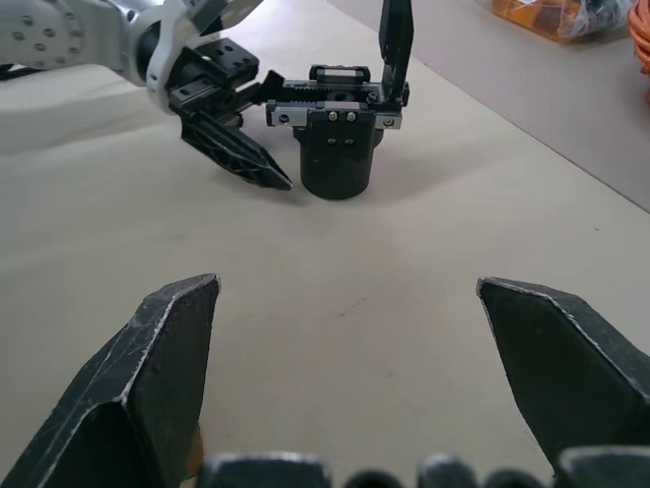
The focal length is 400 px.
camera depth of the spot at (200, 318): 3.5 inches
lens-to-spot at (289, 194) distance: 10.3 inches
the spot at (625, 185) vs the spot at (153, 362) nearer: the spot at (153, 362)
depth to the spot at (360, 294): 8.3 inches
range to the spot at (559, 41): 17.4 inches
